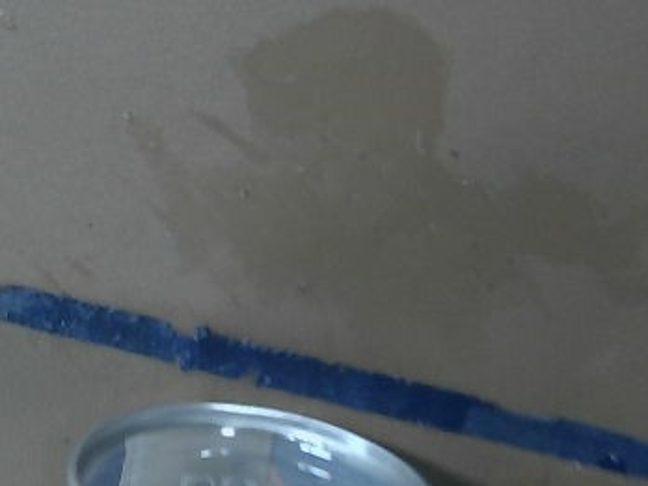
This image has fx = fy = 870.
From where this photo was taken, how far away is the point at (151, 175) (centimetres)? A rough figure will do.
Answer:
Roughly 20 cm from the viewpoint.
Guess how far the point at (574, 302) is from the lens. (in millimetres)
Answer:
About 201 mm.
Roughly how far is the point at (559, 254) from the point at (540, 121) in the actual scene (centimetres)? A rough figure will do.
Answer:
Straight line: 3 cm.
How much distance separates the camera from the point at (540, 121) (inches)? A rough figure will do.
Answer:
Roughly 8 in.
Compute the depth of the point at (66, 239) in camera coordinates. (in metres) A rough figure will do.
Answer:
0.20 m from the camera.
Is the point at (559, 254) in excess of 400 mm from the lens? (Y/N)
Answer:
N
